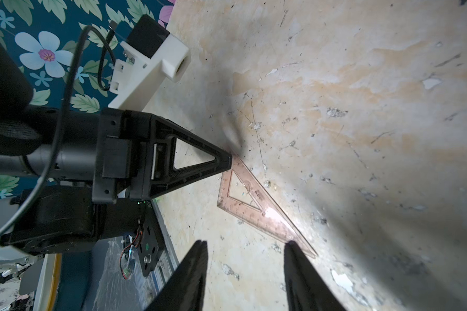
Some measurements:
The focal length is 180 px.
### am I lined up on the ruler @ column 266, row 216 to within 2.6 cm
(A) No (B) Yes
A

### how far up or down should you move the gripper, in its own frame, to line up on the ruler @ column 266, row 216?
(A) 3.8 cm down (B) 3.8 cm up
A

